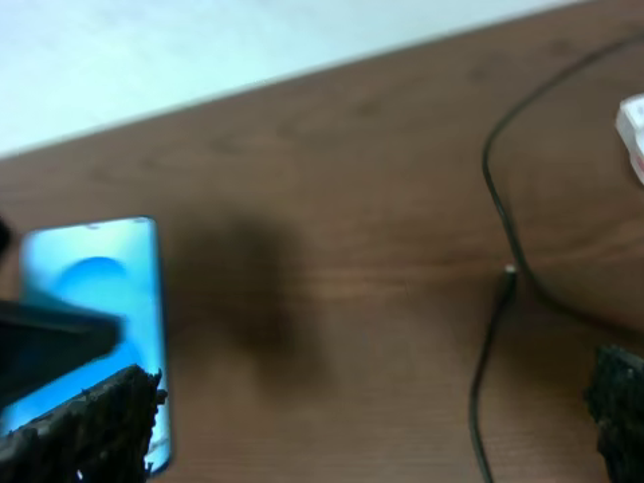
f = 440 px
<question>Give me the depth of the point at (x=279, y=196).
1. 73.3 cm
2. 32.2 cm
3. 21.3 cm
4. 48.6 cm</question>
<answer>4</answer>
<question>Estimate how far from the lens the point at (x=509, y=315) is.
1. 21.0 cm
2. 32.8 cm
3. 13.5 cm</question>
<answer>2</answer>
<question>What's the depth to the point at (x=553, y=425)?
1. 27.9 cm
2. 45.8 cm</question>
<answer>1</answer>
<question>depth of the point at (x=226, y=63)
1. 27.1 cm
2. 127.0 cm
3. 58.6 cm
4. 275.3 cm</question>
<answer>3</answer>
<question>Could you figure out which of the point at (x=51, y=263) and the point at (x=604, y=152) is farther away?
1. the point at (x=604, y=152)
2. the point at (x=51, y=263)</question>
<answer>1</answer>
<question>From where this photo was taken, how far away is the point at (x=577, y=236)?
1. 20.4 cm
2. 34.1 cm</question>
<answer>2</answer>
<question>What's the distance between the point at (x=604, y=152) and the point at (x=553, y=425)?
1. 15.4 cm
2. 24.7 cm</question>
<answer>2</answer>
